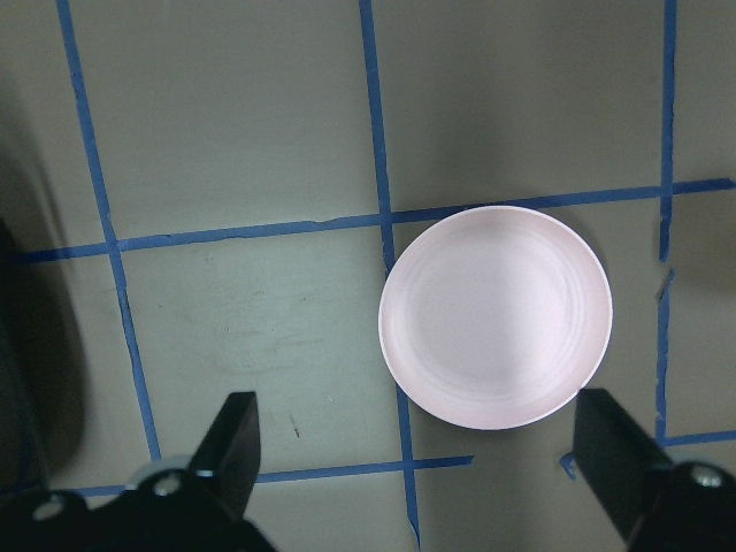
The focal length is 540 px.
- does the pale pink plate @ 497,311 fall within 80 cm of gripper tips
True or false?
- true
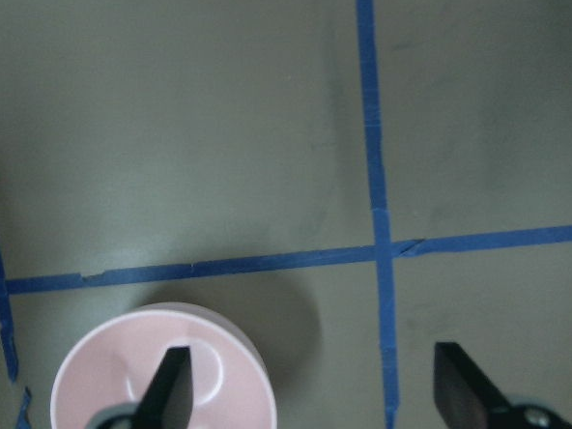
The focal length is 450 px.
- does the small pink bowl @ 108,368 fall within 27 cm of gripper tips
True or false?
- true
